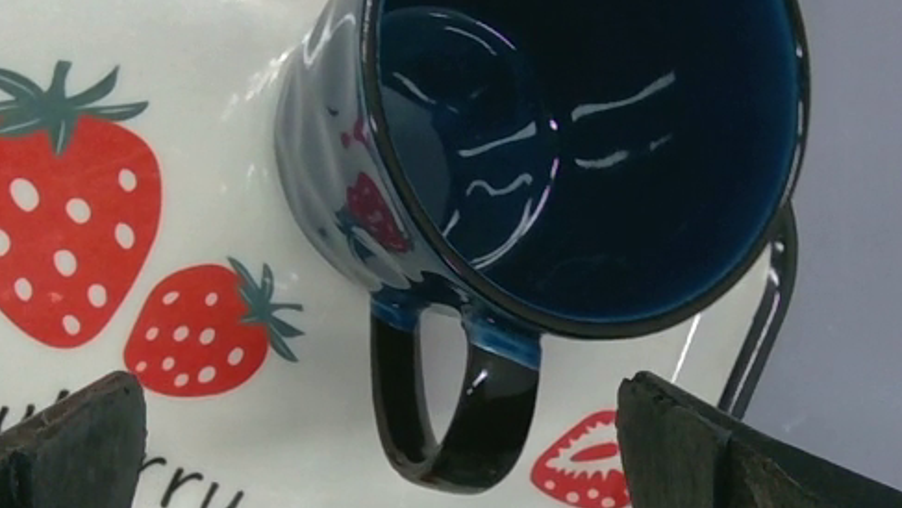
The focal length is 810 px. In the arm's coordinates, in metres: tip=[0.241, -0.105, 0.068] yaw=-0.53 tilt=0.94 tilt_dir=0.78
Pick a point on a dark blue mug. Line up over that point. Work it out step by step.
Dark blue mug: at (545, 108)
Where the gripper would land: (305, 366)
Error right in the picture ≈ 0.061 m
Error up in the picture ≈ 0.067 m
Picture right, in the arm's axes = (cos(yaw), sin(yaw)) = (cos(-0.53), sin(-0.53)) = (0.863, -0.506)
Picture up, in the arm's axes = (-sin(yaw), cos(yaw)) = (0.506, 0.863)
Move = error right * picture right + error up * picture up = 0.061 * (0.863, -0.506) + 0.067 * (0.506, 0.863) = (0.087, 0.027) m
New position = tip + move = (0.241, -0.105) + (0.087, 0.027) = (0.328, -0.078) m
Length of the move = sqrt(0.087^2 + 0.027^2) = 0.091 m
Lined up to begin with (within 0.02 m)? 0.091 >= 0.02, so no
